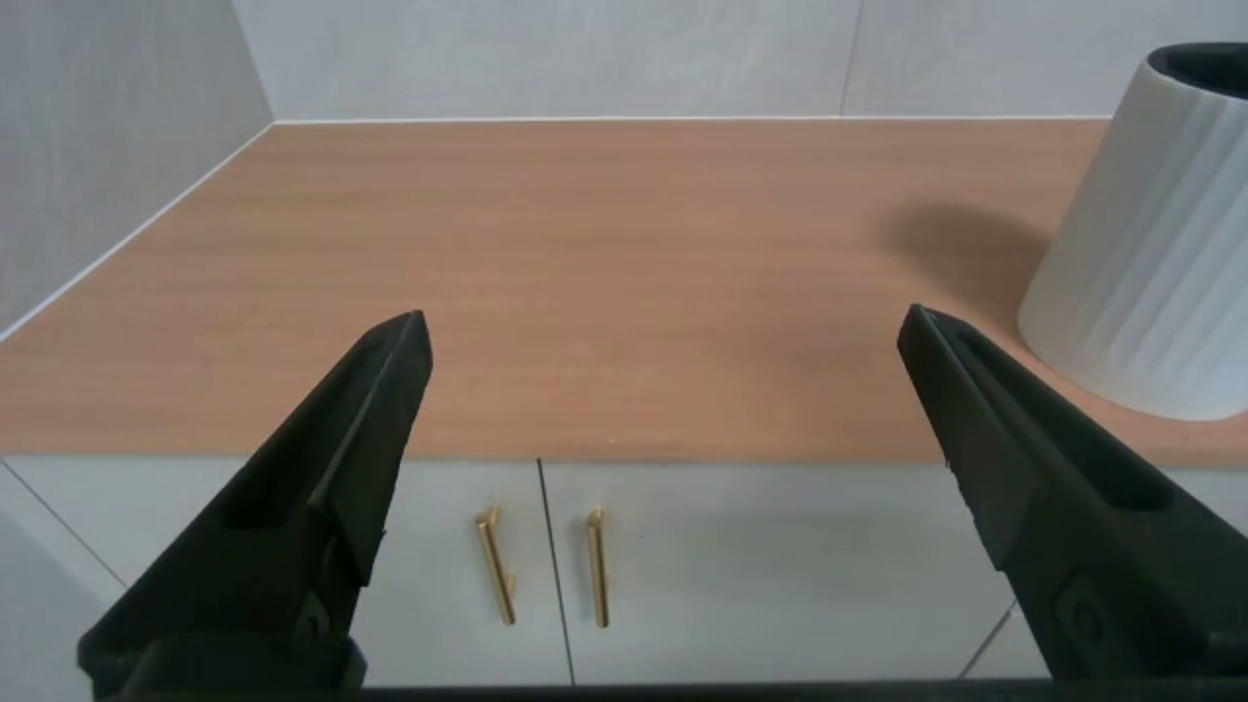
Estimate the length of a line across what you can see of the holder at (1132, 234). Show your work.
True size: about 21.2 cm
Opposite edges: (1132, 78), (1132, 408)
Size in the image = 408 - 78 = 330 px
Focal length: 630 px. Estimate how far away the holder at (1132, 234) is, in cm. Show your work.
Depth = focal length * true size / size in the image = 630 * 21.2 / 330 = 40.5 cm
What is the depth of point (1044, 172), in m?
0.738
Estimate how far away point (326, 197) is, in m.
0.688
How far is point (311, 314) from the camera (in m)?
0.516
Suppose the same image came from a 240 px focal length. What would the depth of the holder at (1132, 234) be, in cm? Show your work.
Depth = focal length * true size / size in the image = 240 * 21.2 / 330 = 15.4 cm
